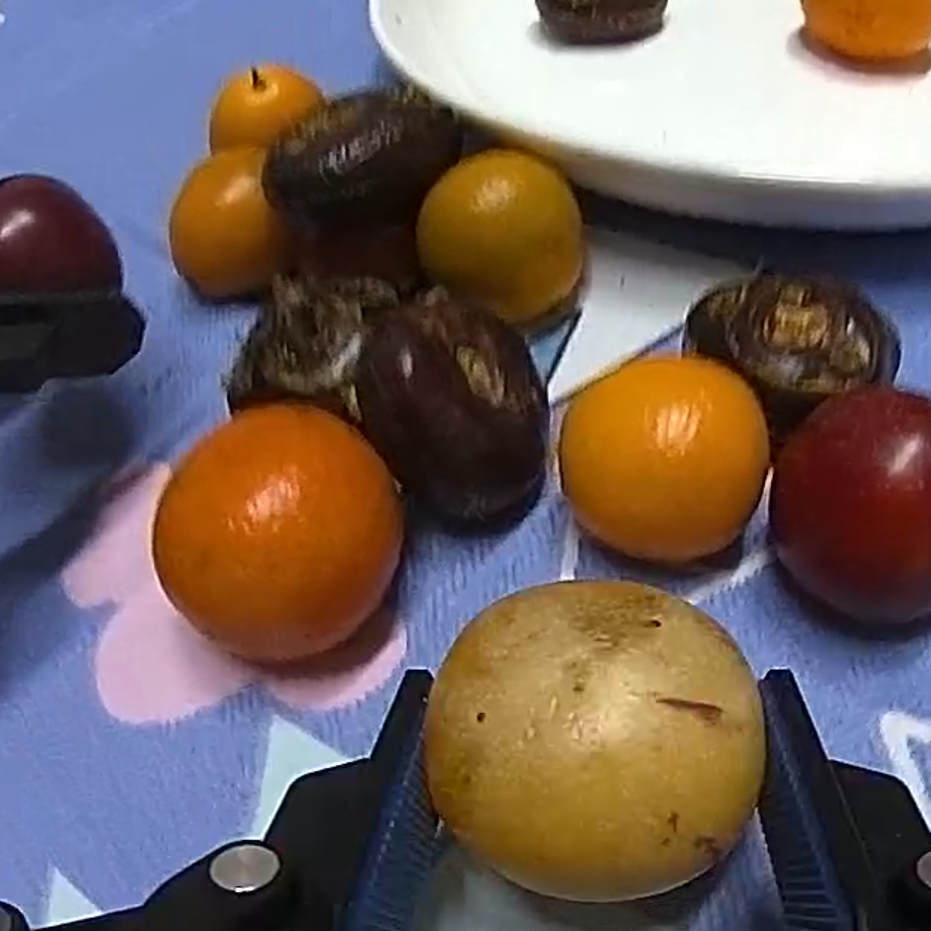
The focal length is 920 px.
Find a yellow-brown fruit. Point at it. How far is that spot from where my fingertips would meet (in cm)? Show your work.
Where the fingertips would meet: at (610, 717), depth ~ 12.9 cm
Yellow-brown fruit: at (594, 740), depth ~ 9.6 cm
Forward = object depth - fingertip depth = 9.6 - 12.9 = -3.3 cm
Right of the fingertips ~ -0.2 cm
Down from the fingertips ~ -0.7 cm
Straight-line distance = sqrt(forward**2 + right**2 + down**2) = sqrt((-3.3)**2 + (-0.2)**2 + (-0.7)**2) = 3.4 cm
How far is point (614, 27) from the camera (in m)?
0.260
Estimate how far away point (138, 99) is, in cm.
30.0
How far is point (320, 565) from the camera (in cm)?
13.8
